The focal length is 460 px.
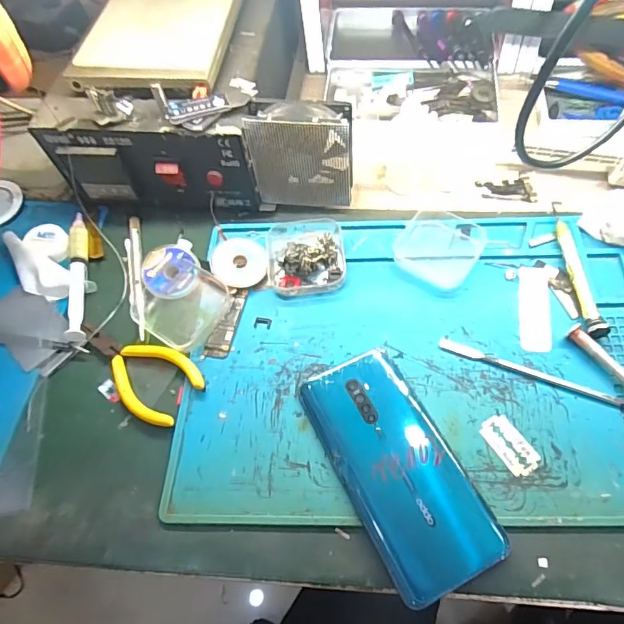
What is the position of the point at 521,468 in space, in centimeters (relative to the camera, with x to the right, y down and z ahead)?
(13.7, 10.2, 28.1)

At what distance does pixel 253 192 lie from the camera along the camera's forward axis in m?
0.406

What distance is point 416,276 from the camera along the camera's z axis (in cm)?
36.6

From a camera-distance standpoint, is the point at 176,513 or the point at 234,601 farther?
the point at 234,601

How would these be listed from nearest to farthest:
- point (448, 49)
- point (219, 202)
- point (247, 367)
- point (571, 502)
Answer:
1. point (571, 502)
2. point (247, 367)
3. point (219, 202)
4. point (448, 49)

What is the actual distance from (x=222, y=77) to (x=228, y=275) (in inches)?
6.11

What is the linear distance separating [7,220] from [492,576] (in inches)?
18.98

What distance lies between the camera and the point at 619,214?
366mm

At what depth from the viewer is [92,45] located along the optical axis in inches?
15.39

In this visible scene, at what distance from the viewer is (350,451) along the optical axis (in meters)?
0.294

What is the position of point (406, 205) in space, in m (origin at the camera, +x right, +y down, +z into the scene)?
(0.088, -0.096, 0.420)

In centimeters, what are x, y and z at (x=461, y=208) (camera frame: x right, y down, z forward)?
(13.6, -9.2, 40.9)

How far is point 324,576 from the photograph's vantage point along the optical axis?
26.8 centimetres

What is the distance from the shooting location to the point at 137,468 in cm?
31.7

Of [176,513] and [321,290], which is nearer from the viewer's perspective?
[176,513]

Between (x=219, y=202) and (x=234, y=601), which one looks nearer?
(x=219, y=202)

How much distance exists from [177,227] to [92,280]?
85 millimetres

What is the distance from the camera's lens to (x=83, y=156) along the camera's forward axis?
0.383 meters

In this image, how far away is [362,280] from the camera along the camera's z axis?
0.371 metres

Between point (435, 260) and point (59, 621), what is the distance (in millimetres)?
1056

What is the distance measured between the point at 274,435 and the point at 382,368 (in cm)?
8.9

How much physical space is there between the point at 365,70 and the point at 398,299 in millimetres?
304

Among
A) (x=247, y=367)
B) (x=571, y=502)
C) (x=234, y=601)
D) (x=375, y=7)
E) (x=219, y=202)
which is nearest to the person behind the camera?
(x=571, y=502)
